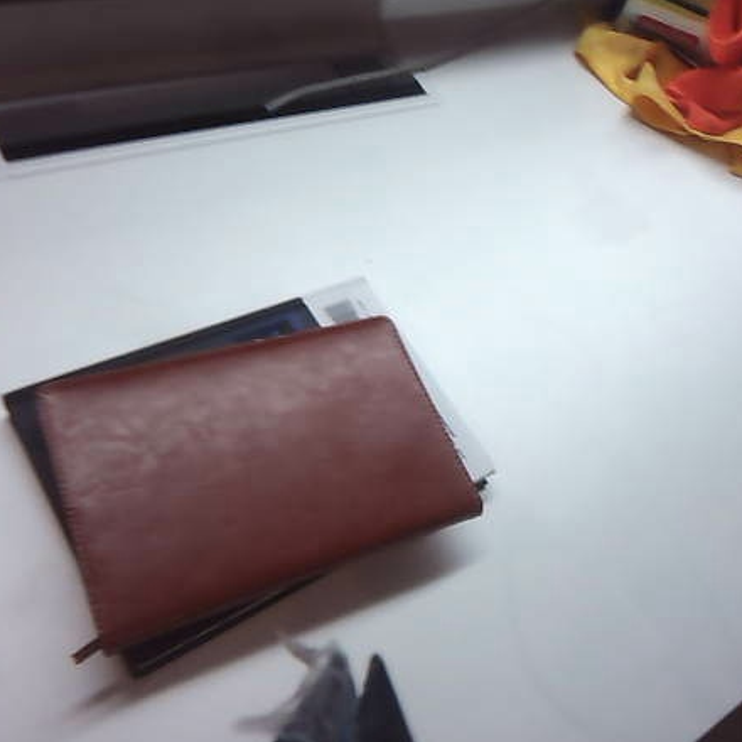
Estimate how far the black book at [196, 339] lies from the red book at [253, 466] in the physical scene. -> 4 in
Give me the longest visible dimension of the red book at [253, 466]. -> 9 in
